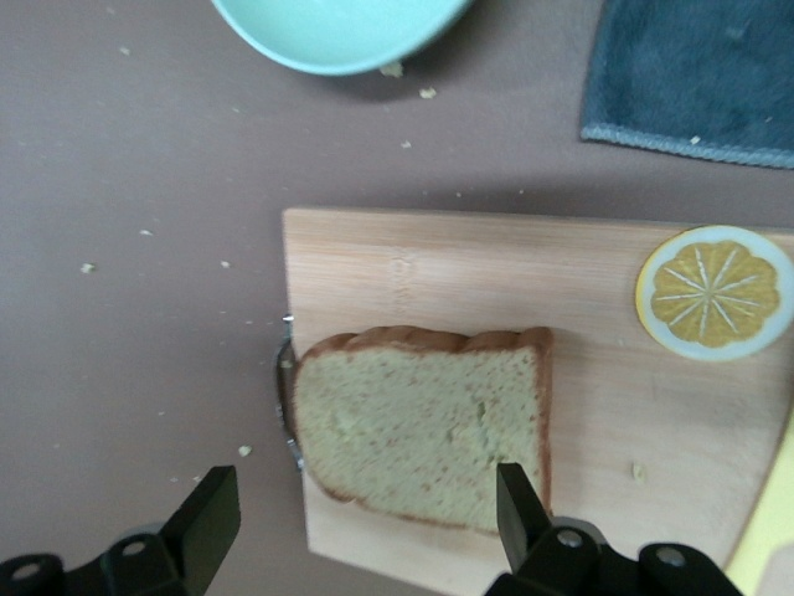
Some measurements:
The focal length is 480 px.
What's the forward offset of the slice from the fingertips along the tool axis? I'd say 8.6 centimeters.
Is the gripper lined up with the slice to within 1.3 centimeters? No
